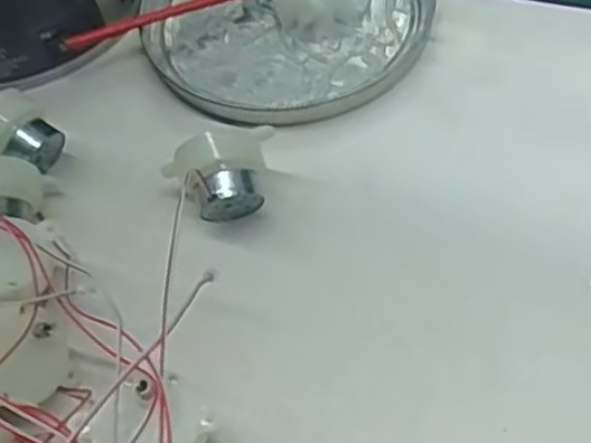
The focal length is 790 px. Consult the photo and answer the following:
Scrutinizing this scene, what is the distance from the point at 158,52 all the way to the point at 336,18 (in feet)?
0.27

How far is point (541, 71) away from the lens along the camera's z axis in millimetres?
324

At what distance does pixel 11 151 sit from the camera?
0.31m

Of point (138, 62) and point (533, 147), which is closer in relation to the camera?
point (533, 147)

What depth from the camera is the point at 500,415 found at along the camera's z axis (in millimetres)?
248

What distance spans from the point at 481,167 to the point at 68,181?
16.6cm

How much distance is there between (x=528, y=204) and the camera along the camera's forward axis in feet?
0.95

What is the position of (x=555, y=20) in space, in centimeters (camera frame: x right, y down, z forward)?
(11.3, -8.8, 33.4)

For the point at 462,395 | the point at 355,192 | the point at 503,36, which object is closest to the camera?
the point at 462,395

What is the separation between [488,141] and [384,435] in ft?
0.41

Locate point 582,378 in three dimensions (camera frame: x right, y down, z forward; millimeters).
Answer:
(94, 51, 250)

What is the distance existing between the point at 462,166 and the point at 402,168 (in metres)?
0.02

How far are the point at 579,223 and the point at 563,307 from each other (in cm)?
3.6

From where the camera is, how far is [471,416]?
9.82 inches

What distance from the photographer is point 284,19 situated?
0.36 metres

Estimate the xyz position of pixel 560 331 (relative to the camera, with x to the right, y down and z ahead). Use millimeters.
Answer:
(90, 37, 261)

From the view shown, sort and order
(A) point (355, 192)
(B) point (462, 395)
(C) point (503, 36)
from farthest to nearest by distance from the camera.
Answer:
(C) point (503, 36), (A) point (355, 192), (B) point (462, 395)

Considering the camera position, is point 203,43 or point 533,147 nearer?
point 533,147

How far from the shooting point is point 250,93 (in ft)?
1.13

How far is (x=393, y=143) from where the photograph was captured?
313 mm

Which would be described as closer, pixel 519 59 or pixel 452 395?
pixel 452 395

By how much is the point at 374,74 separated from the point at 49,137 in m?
0.14

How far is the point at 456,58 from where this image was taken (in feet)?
1.09
